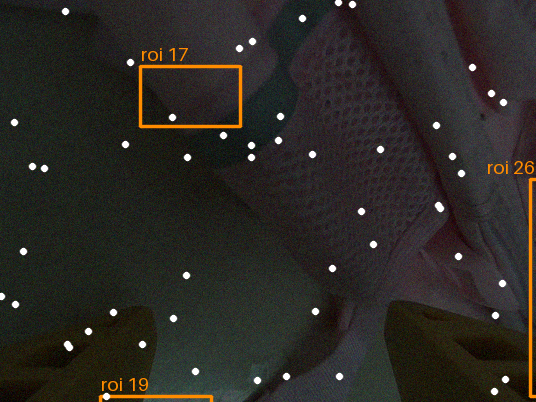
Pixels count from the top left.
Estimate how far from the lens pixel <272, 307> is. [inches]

~5.3 in

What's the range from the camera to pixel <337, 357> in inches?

~5.4 in

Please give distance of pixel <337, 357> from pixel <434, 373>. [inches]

~2.9 in

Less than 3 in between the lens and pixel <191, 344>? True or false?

false

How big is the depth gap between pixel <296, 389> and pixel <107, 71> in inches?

~1.3 in

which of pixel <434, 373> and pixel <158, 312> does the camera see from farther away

pixel <158, 312>

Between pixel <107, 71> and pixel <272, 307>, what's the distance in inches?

~4.1 in

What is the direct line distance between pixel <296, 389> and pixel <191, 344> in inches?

~2.0 in

